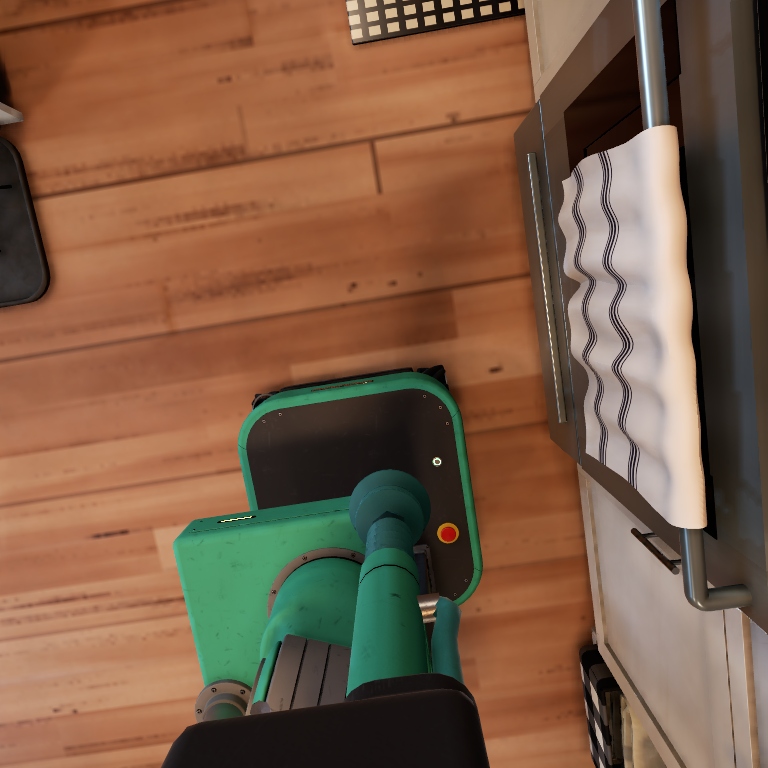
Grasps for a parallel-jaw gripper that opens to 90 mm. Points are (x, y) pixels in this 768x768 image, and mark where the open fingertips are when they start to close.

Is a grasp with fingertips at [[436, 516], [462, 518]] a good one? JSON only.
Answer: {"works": false, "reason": "misses"}

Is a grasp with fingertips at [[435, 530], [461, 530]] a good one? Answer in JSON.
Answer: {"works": true}

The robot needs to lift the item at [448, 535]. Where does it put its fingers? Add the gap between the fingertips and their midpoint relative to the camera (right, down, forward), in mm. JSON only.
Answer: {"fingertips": [[436, 536], [460, 530]], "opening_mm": 56, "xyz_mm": [142, 330, 1240]}

